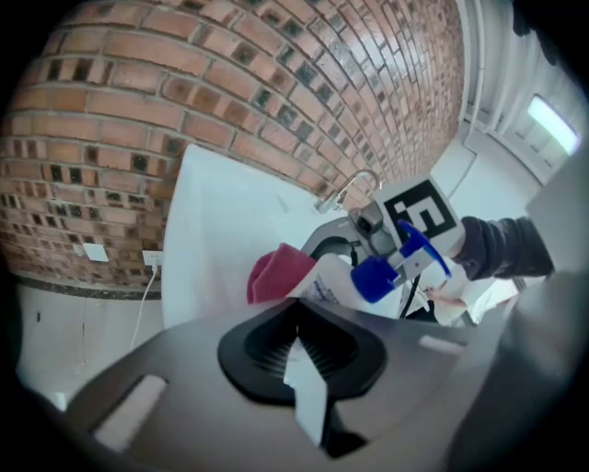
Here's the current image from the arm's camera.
what depth is the white bottle near 330,276 at
Use centimetres. Digits only.

9.8

Give the depth of the surface at 210,235 relative to the camera. Use centimetres. Digits only.

19.3

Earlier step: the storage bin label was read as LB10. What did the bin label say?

The bin label said LB10.

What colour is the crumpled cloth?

The cloth is dark pink.

Estimate, in the real 3D scene, the distance from the surface at 420,189 to the cloth near 273,274. Use centimetres. Digits only.

16.3

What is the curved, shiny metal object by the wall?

It looks like a faucet.

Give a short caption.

Gripper view beside a brick wall

